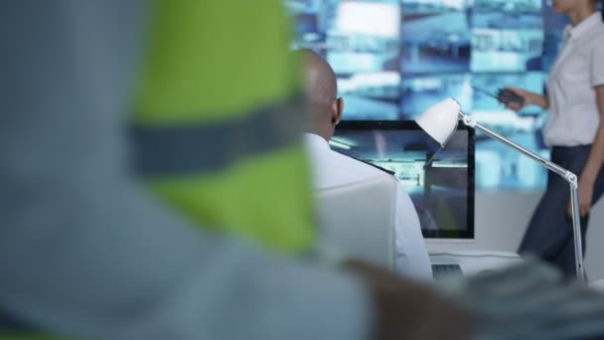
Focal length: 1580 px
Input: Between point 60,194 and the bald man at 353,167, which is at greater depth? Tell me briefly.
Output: The bald man at 353,167, it's more distant.
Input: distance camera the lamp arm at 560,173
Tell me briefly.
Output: Estimated at 16.3ft.
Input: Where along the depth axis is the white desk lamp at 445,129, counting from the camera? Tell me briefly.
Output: 16.1ft or so.
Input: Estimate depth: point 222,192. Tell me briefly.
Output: Estimated at 7.6ft.
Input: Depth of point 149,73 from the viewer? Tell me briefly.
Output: Approximately 7.6ft.
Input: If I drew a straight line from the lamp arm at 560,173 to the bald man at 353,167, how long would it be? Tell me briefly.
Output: About 2.9ft apart.
